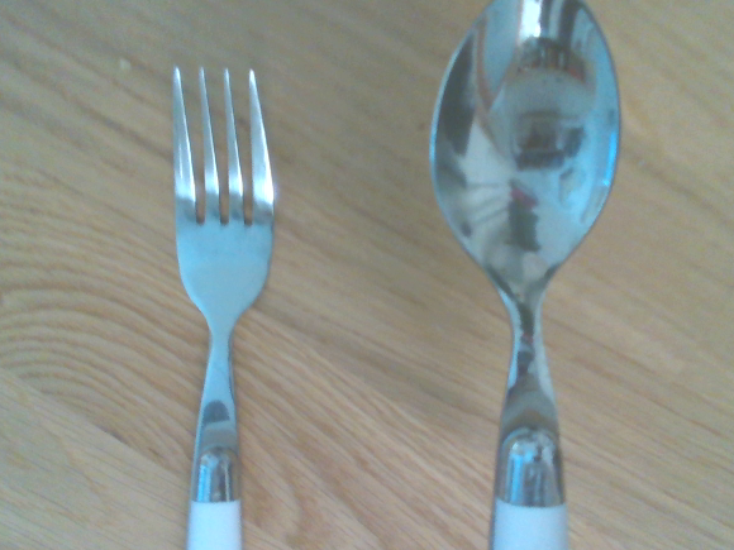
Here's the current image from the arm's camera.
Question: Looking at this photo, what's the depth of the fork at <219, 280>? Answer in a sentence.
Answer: It's about 21.6 cm away.

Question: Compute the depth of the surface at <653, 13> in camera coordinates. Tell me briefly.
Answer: Estimated at 21.8 cm.

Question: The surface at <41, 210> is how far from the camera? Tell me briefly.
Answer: Looks like 21.7 cm.

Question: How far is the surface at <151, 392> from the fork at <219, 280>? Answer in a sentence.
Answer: The distance is about 3.8 cm.

